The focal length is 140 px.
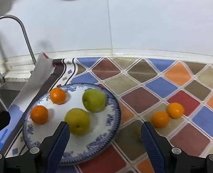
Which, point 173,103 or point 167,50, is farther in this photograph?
point 167,50

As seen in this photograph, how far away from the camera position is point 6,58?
500mm

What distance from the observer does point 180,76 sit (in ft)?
1.163

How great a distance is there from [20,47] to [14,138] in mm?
373

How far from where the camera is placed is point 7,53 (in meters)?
0.483

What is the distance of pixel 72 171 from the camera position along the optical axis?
0.190m

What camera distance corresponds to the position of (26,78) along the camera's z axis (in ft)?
1.491

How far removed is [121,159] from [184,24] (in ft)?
1.206

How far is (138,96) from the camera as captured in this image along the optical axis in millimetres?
317

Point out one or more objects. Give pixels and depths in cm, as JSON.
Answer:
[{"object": "blue-and-white plate", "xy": [107, 122], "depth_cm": 25.6}, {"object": "checkered cloth", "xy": [202, 111], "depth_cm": 25.4}]

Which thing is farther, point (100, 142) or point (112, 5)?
point (112, 5)

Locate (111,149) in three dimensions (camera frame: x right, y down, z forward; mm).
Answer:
(8, 109, 219)

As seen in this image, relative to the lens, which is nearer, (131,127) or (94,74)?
(131,127)

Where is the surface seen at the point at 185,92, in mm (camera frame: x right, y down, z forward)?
(205, 15, 311)

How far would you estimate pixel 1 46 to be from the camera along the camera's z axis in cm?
46.2

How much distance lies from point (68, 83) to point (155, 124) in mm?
266

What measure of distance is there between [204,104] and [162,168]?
29.0cm

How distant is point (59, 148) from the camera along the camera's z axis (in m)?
0.087
